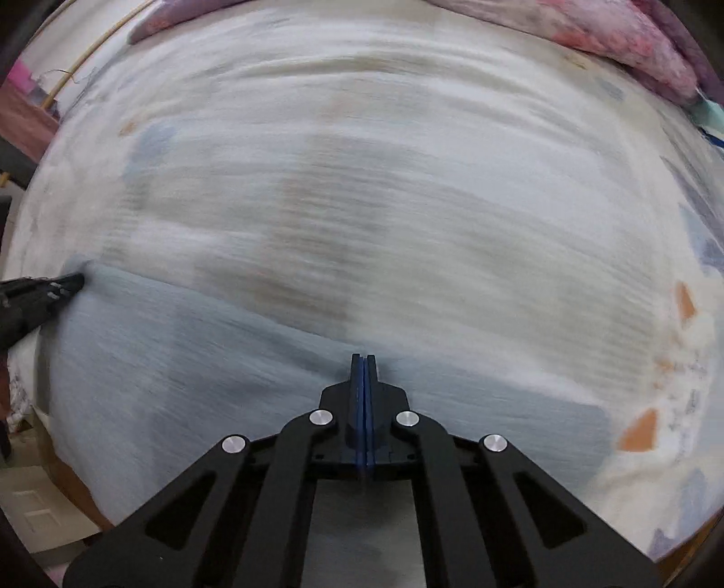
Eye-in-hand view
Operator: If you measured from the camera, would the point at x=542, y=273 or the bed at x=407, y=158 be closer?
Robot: The point at x=542, y=273
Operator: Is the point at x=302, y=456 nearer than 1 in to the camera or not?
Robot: No
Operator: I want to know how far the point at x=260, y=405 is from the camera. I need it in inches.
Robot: 4.9 in
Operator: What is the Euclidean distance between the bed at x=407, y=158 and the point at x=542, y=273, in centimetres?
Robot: 10.5 cm
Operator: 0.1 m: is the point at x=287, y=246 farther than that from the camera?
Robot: Yes
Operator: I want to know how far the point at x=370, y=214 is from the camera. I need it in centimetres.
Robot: 14.7 cm
